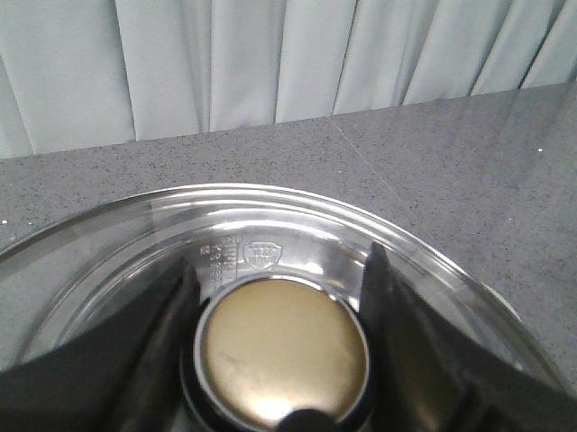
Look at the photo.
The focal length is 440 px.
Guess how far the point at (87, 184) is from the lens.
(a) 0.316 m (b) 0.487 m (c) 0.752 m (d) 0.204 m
(b)
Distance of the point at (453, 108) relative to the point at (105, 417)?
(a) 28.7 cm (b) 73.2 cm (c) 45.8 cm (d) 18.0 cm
(b)
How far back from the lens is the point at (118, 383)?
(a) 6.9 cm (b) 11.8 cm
(a)
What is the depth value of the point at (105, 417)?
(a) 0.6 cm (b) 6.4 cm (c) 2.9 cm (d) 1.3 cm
(b)
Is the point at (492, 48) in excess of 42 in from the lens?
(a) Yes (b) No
(b)
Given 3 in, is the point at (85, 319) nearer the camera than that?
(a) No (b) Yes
(a)
